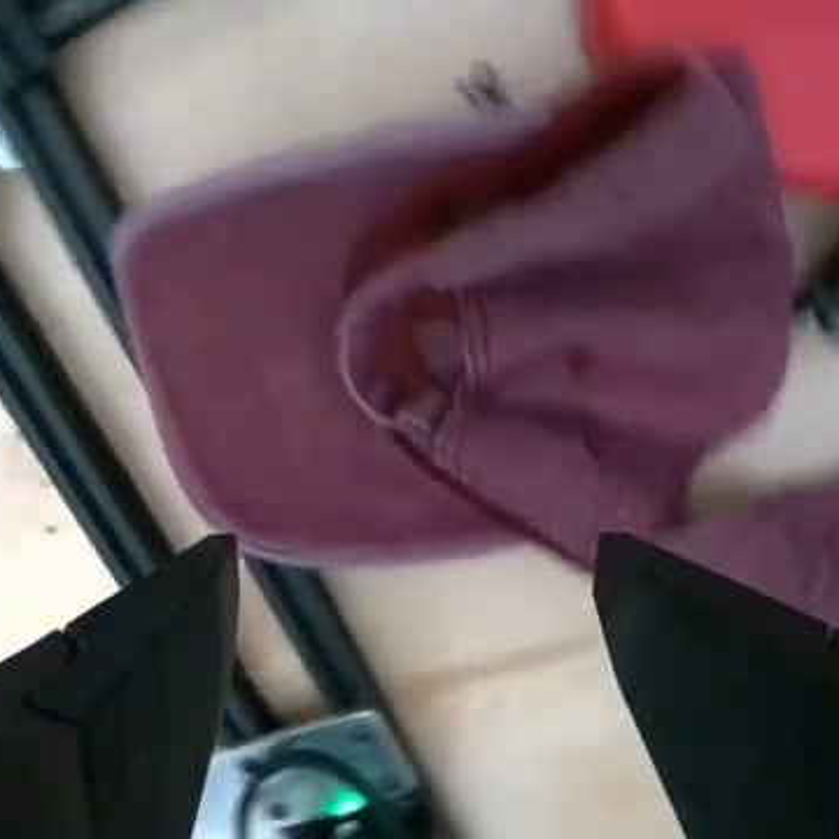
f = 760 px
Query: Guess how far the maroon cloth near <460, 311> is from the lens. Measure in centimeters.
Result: Somewhere near 25.6cm.
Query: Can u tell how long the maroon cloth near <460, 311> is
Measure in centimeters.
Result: close to 21.2cm
